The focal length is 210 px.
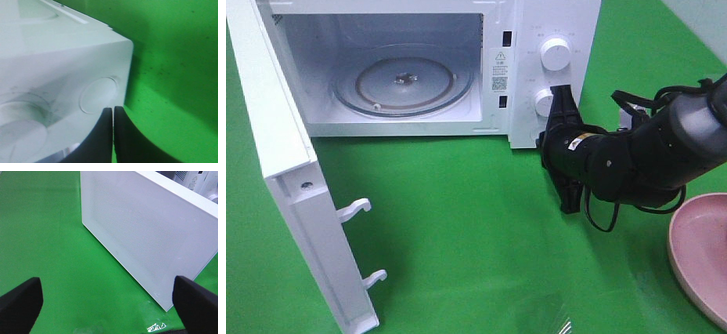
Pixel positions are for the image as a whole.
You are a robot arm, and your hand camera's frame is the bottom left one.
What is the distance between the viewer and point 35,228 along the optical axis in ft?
1.340

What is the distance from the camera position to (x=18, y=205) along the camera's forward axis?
45.4cm

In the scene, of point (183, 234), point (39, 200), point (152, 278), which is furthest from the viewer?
point (39, 200)

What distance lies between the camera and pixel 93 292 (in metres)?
0.320

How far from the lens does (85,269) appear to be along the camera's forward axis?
34.7cm

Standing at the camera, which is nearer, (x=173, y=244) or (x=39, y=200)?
(x=173, y=244)

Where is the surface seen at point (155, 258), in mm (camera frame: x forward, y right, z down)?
(259, 59, 9)

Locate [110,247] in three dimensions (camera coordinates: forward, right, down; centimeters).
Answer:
(35.1, 0.3, -0.7)

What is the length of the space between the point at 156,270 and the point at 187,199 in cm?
10.9

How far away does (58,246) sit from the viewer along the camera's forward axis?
378 mm

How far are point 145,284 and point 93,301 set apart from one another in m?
0.081

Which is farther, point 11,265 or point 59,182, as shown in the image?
point 59,182

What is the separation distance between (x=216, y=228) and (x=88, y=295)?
205mm

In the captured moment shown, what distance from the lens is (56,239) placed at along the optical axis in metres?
0.390

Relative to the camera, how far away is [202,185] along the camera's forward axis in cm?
37.6

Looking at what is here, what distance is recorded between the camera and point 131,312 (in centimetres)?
30.2

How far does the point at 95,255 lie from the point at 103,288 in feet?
0.227
